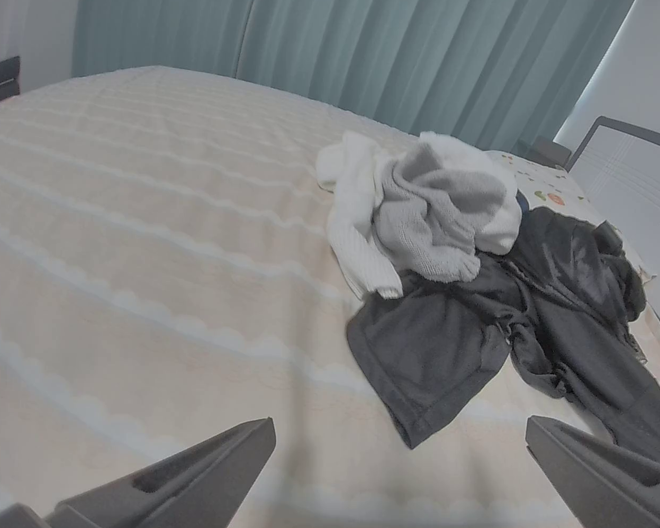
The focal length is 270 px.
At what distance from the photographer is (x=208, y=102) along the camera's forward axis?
65.3cm

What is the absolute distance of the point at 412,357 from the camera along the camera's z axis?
7.20 inches

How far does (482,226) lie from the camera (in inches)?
10.41

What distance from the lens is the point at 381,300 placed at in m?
0.217

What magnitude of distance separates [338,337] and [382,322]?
0.035 meters

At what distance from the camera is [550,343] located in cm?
20.7

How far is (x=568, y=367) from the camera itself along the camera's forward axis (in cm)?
18.4

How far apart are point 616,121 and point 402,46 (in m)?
0.993

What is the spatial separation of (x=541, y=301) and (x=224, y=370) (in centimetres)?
29.0

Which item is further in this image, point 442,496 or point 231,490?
point 442,496

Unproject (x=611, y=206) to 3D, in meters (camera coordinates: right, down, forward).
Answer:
(0.879, -0.217, 0.582)

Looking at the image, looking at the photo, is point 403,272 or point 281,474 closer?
point 281,474

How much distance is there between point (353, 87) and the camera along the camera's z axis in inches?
49.82

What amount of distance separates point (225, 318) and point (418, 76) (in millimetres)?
1426

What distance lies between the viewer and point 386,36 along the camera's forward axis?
1.084 meters

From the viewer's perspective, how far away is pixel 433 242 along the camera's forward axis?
25.6cm

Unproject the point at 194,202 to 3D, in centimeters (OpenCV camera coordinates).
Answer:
(-14.7, -6.6, 28.9)

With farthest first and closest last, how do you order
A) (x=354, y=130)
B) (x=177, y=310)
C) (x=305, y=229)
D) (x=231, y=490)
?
(x=354, y=130) > (x=305, y=229) > (x=177, y=310) > (x=231, y=490)

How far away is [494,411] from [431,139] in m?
0.285

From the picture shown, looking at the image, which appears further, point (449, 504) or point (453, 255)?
point (453, 255)

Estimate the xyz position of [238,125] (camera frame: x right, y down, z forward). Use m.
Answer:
(-0.193, -0.276, 0.532)

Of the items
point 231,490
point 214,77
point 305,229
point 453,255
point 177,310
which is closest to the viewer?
point 231,490

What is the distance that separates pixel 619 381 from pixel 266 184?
44.8 cm
